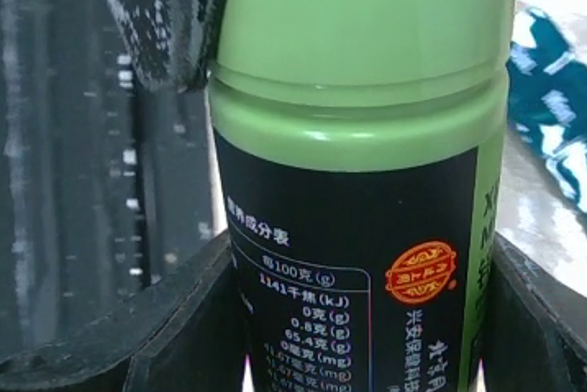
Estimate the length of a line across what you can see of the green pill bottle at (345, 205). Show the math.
Real size ≈ 4.5 cm
Edge pixels: (223, 196), (493, 216)
Size in the image = √((493 − 223)² + (216 − 196)²) = 271 px
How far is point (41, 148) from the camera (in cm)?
32.9
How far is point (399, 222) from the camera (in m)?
0.096
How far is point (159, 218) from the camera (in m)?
0.327
